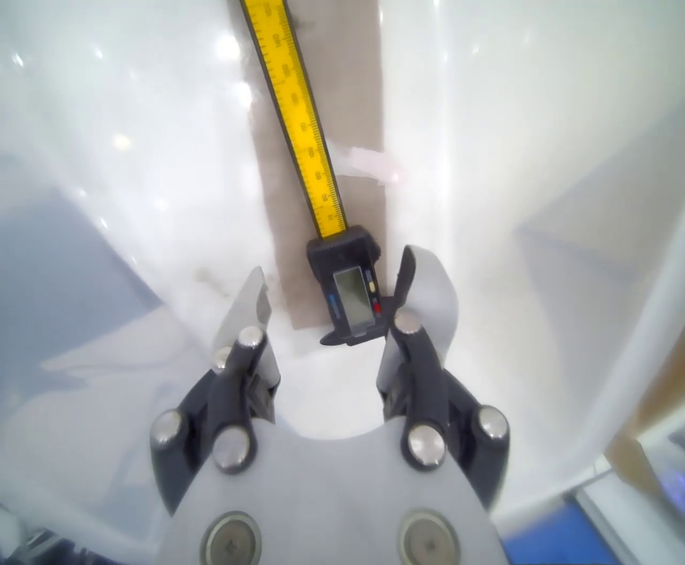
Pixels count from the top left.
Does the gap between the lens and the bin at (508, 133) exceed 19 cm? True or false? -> False.
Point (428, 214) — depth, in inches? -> 5.5
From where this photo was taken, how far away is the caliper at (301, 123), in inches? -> 4.1
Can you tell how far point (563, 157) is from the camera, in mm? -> 133
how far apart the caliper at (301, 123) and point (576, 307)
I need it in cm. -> 23.9
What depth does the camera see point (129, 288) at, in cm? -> 14.2
